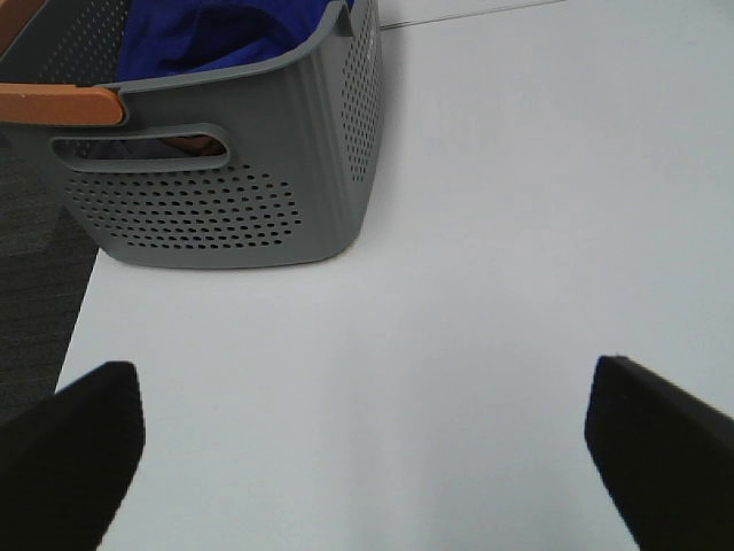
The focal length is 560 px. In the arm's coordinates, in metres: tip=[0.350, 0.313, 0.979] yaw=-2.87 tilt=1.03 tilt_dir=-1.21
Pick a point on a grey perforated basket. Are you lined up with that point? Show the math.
Grey perforated basket: pixel (231, 195)
Where the gripper would land if lowered straight down: below the picture
Gap right in the picture ≈ -0.115 m
Gap up in the picture ≈ 0.225 m
Picture right, in the arm's axes = (cos(yaw), sin(yaw)) = (cos(-2.87), sin(-2.87)) = (-0.963, -0.268)
Picture up, in the arm's axes = (-sin(yaw), cos(yaw)) = (0.268, -0.963)
Move = gap right × picture right + gap up × picture up = -0.115 × (-0.963, -0.268) + 0.225 × (0.268, -0.963) = (0.171, -0.186) m
New position = tip + move = (0.350, 0.313) + (0.171, -0.186) = (0.521, 0.127) m
Distance to move = √(0.171² + (-0.186)²) = 0.253 m
Lined up (within 0.02 m)? 0.253 ≥ 0.02, so no
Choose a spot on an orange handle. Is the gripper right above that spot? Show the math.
Orange handle: pixel (63, 106)
Where the gripper would land if lowered straight down: below the picture
Gap right in the picture ≈ -0.186 m
Gap up in the picture ≈ 0.221 m
Picture right, in the arm's axes = (cos(yaw), sin(yaw)) = (cos(-2.87), sin(-2.87)) = (-0.963, -0.268)
Picture up, in the arm's axes = (-sin(yaw), cos(yaw)) = (0.268, -0.963)
Move = gap right × picture right + gap up × picture up = -0.186 × (-0.963, -0.268) + 0.221 × (0.268, -0.963) = (0.238, -0.163) m
New position = tip + move = (0.350, 0.313) + (0.238, -0.163) = (0.588, 0.150) m
Distance to move = √(0.238² + (-0.163)²) = 0.288 m
Lined up (within 0.02 m)? 0.288 ≥ 0.02, so no
